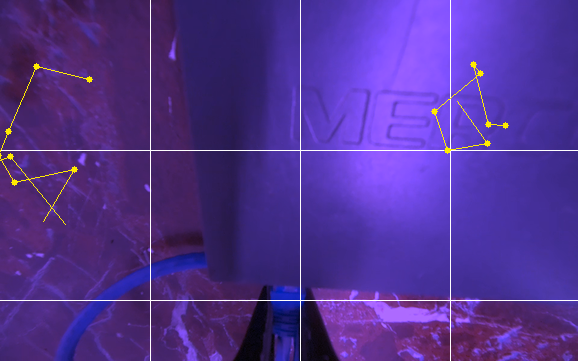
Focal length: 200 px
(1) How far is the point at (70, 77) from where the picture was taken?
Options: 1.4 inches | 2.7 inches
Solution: 2.7 inches
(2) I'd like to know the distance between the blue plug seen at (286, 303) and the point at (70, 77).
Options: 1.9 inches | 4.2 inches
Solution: 4.2 inches
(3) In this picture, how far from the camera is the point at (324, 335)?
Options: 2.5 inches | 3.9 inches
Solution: 2.5 inches
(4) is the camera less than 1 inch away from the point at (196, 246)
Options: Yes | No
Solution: No
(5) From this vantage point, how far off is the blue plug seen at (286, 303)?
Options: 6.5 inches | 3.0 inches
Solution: 3.0 inches
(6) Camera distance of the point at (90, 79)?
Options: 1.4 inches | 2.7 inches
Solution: 2.7 inches
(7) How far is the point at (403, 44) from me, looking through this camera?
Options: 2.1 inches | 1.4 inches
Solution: 2.1 inches
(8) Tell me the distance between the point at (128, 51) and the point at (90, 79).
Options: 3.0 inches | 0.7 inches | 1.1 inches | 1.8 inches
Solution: 0.7 inches
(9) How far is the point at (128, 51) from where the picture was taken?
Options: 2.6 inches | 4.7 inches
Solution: 2.6 inches
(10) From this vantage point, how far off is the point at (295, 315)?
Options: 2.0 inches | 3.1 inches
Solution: 3.1 inches
